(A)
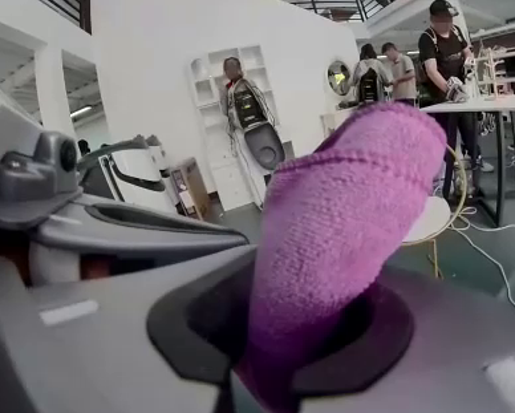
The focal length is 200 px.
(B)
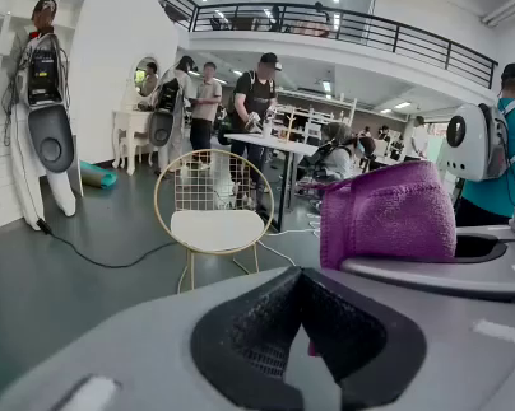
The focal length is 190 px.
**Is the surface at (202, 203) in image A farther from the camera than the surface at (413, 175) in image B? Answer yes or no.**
Yes.

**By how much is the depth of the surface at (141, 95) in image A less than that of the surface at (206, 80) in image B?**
0.38 m.

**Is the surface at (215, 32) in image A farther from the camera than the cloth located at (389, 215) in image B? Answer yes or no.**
Yes.

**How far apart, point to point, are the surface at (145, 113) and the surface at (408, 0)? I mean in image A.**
5.12 m.

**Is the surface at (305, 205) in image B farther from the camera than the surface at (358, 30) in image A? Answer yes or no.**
No.

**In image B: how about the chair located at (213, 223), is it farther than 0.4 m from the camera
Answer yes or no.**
Yes.

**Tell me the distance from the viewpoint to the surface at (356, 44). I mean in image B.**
2.54 m.

